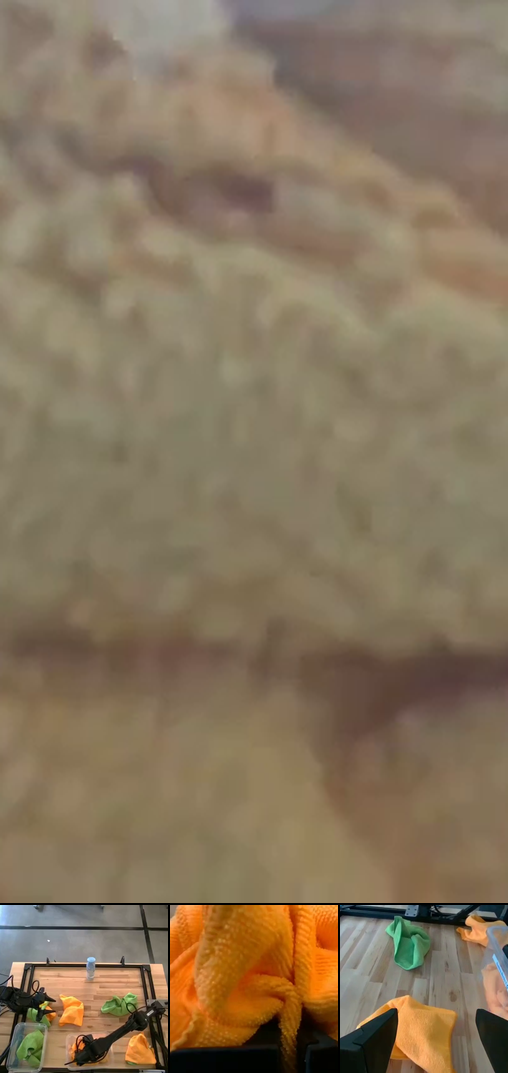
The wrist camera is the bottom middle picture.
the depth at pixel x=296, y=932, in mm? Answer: Depth: 80 mm.
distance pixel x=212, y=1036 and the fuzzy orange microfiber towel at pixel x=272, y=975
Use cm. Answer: Straight line: 4.3 cm.
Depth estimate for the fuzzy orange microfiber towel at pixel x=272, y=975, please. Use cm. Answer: 8.1 cm.
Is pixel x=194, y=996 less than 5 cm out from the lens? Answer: No
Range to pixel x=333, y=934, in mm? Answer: About 82 mm from the camera.
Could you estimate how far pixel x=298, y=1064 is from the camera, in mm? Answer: About 70 mm from the camera.
